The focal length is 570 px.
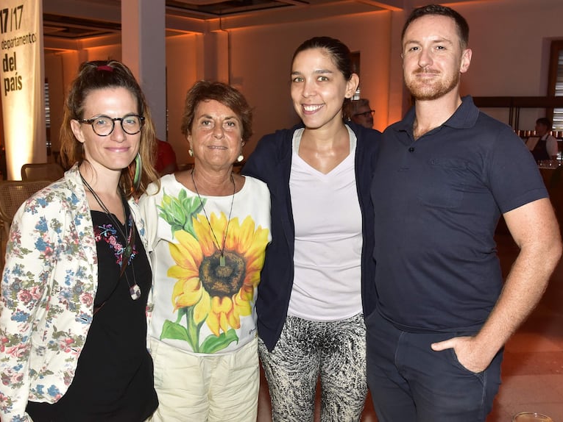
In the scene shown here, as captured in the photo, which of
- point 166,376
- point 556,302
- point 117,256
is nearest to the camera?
point 117,256

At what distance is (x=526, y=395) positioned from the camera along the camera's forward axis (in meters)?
3.64

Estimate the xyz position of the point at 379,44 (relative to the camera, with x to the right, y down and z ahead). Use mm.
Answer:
(2049, -3490, 11952)

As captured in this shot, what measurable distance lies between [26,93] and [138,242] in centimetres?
537

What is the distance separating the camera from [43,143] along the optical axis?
21.9ft

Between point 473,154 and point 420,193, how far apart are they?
0.67 ft

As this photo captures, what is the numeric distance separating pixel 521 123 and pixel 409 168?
30.8 feet

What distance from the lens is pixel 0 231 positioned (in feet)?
18.9

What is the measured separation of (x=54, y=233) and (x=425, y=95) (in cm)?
121

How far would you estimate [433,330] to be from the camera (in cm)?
184

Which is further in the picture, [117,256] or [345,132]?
[345,132]

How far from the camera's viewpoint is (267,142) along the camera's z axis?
7.70 ft

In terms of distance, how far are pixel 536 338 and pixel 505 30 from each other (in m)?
7.41

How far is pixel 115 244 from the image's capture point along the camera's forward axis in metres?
1.72

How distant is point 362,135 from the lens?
7.68 ft

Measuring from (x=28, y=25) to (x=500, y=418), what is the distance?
591cm

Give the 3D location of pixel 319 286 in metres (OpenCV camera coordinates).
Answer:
(0.15, 0.29, 2.19)

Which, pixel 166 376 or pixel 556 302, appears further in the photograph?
pixel 556 302

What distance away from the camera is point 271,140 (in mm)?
2355

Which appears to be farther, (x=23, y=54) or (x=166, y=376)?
(x=23, y=54)

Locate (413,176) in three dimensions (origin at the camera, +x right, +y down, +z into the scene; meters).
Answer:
(0.43, -0.11, 1.86)

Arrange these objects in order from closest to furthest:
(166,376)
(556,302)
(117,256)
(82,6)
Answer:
(117,256) → (166,376) → (556,302) → (82,6)

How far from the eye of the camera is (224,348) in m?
2.11
